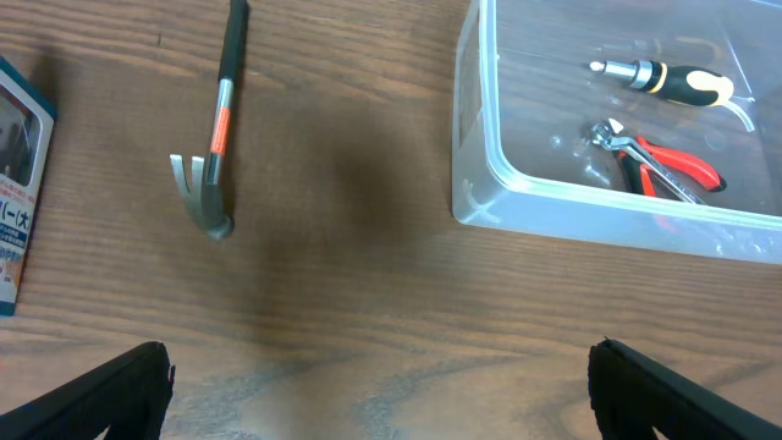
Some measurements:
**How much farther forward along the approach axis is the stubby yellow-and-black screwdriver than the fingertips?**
Approximately 27.6 cm.

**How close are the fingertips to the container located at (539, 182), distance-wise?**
Approximately 12.6 cm.

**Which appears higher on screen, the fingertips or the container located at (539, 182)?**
The container located at (539, 182).

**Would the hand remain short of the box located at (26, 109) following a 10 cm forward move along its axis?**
Yes.

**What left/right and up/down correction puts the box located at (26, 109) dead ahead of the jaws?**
Left: 21.5 cm and up: 2.9 cm.

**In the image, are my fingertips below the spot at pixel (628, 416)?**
No.

